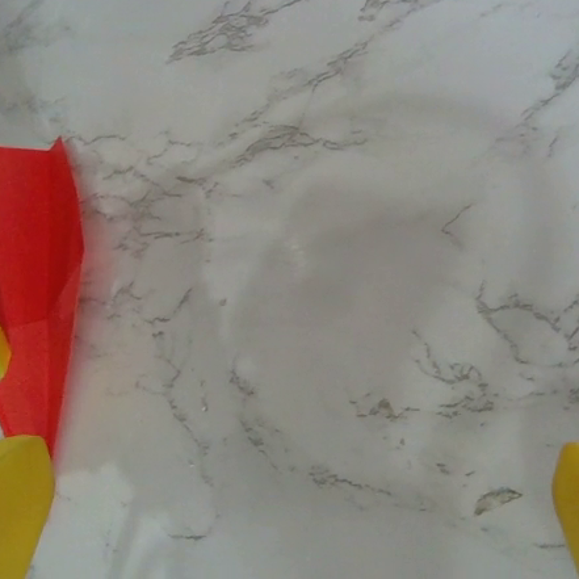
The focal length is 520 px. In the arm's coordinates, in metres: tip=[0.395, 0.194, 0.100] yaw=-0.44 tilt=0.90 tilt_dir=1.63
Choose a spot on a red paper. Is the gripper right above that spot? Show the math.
Red paper: pixel (1, 205)
Going straight down, the gripper lands at: (445, 457)
Offset right in the picture ≈ -0.210 m
Offset up in the picture ≈ 0.121 m
Picture right, in the arm's axes = (cos(yaw), sin(yaw)) = (cos(-0.44), sin(-0.44)) = (0.905, -0.426)
Picture up, in the arm's axes = (-sin(yaw), cos(yaw)) = (0.426, 0.905)
Move = offset right × picture right + offset up × picture up = -0.210 × (0.905, -0.426) + 0.121 × (0.426, 0.905) = (-0.139, 0.199) m
Target = tip + move = (0.395, 0.194) + (-0.139, 0.199) = (0.256, 0.393) m
Distance to move = √((-0.139)² + 0.199²) = 0.243 m
Lined up (within 0.02 m)? 0.243 ≥ 0.02, so no
